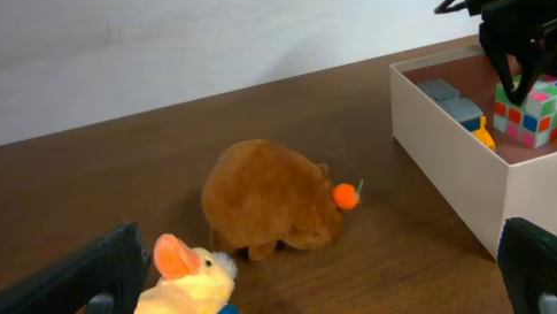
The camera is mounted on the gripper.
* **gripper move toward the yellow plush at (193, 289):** left: 9cm, then down: 14cm, then forward: 9cm
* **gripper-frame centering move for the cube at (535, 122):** right: 21cm, then down: 11cm
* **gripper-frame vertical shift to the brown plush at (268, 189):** down: 11cm
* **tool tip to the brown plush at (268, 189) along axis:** 16cm
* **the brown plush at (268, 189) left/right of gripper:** left
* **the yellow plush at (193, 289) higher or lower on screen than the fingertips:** lower
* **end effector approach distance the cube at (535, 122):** 26cm
